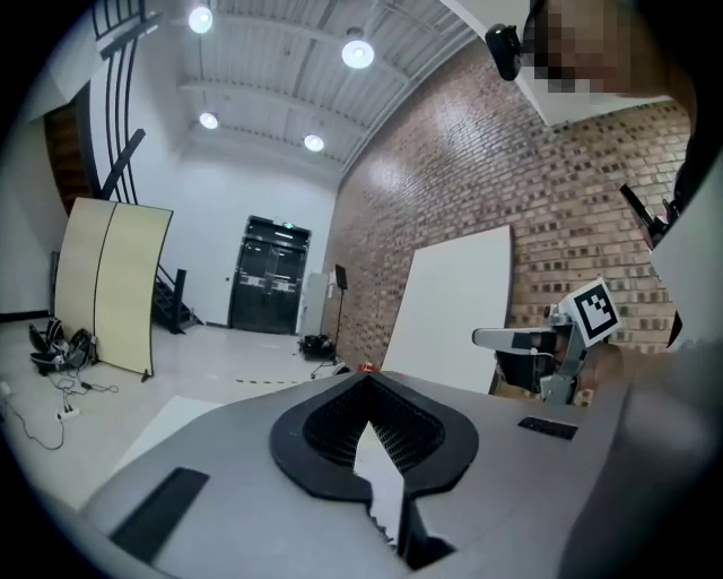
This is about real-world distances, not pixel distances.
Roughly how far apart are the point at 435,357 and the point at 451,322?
251 millimetres

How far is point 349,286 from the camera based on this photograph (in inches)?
122.05

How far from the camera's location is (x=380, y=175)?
279.9 centimetres

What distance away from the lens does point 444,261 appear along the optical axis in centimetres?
128.4

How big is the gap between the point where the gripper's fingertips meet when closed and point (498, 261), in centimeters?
114.1

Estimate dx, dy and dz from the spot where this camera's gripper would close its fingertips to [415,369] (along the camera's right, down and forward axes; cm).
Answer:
(34.9, 52.0, 100.6)

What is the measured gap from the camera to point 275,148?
14.384 ft

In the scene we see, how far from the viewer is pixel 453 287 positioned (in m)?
1.124

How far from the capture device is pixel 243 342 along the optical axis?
3245mm

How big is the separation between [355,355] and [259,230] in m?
4.469

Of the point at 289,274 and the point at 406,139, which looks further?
the point at 289,274

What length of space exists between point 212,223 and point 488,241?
19.460 ft

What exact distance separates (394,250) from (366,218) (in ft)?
4.115

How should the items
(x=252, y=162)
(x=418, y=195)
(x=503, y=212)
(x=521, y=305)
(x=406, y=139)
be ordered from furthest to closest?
(x=252, y=162) → (x=406, y=139) → (x=418, y=195) → (x=503, y=212) → (x=521, y=305)

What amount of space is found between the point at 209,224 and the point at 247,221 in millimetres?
1117

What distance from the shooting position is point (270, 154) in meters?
4.331

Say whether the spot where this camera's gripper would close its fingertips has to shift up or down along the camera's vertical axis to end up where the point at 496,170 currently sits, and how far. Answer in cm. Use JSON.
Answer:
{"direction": "up", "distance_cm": 99.1}

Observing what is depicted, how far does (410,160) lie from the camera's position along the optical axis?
2031 mm

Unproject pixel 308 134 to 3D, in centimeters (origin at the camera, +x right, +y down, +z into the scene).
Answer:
(-171.2, -475.2, 405.6)

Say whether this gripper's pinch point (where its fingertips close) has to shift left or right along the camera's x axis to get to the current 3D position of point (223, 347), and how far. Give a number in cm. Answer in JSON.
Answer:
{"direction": "left", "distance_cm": 267.9}

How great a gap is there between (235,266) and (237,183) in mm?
2524

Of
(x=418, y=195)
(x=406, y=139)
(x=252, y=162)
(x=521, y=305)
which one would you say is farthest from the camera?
(x=252, y=162)

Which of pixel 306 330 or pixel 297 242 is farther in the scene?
pixel 297 242

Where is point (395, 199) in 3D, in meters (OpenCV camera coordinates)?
(0.438, -1.242, 2.214)

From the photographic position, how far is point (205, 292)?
142.04 inches

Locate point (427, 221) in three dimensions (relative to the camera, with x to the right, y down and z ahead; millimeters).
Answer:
(646, -691, 1632)
